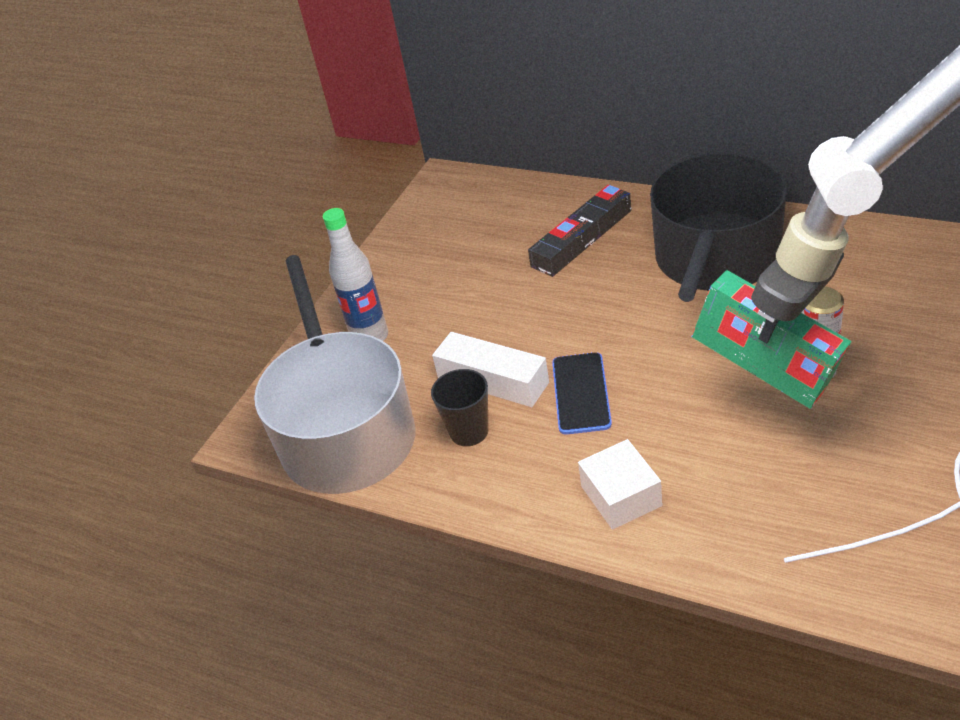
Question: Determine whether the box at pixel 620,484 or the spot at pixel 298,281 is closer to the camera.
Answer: The box at pixel 620,484

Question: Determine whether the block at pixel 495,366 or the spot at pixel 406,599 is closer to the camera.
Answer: The block at pixel 495,366

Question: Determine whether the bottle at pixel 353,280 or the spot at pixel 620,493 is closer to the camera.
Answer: The spot at pixel 620,493

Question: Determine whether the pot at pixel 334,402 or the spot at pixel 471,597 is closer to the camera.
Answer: The pot at pixel 334,402

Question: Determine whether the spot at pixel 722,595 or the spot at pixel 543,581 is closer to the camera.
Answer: The spot at pixel 722,595

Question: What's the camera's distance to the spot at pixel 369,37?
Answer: 3.42 meters

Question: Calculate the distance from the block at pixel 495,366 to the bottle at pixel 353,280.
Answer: 0.25 meters

